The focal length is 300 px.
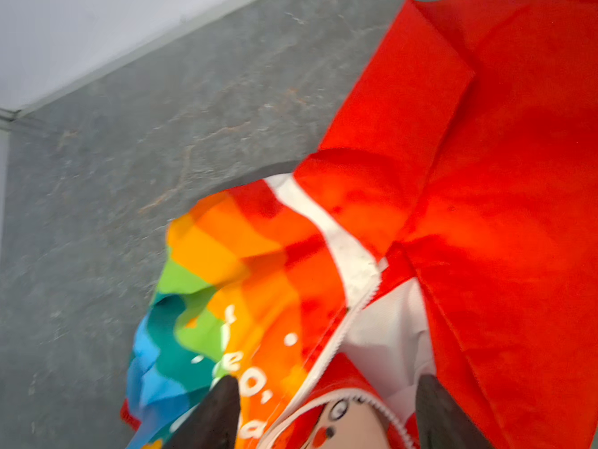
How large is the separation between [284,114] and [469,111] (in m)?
0.161

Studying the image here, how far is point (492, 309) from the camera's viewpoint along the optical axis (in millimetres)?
182

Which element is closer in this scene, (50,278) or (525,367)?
(525,367)

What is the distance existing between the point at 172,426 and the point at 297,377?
0.397ft

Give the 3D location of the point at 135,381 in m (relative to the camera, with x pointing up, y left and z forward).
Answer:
(-0.136, 0.149, 0.296)

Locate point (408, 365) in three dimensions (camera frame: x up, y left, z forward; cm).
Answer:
(-9.4, -7.9, 21.1)

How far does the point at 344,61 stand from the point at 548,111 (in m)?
0.158

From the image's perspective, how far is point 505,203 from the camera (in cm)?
18.4

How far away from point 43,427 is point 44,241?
255mm

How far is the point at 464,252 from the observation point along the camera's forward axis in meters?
0.195

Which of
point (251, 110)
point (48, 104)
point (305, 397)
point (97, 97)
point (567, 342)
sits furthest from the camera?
point (48, 104)

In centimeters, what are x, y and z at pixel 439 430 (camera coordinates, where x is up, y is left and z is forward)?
(-4.8, -3.5, 7.3)

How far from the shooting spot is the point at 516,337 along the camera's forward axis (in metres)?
0.173

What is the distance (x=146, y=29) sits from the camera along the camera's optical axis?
0.410 m

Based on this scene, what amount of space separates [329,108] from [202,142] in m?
0.156

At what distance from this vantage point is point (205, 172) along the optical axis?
33.8 centimetres

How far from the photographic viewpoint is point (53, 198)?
1.686 ft

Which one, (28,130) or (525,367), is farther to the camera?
(28,130)

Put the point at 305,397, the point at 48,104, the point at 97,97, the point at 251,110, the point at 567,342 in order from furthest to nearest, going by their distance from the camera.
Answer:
the point at 48,104
the point at 97,97
the point at 251,110
the point at 305,397
the point at 567,342

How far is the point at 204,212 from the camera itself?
0.869 feet

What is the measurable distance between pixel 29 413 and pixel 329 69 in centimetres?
63.0

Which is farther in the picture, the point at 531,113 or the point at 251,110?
the point at 251,110

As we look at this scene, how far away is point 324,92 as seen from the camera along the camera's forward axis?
266 mm
